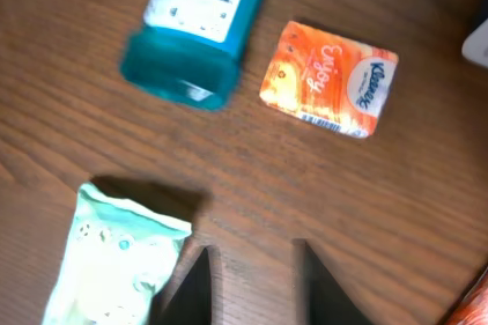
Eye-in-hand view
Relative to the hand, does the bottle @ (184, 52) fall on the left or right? left
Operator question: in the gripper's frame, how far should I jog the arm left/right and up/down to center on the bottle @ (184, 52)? 1.6 inches to the left and 0.9 inches up
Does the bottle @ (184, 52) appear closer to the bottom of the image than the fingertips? no
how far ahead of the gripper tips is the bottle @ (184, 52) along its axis 6.4 inches
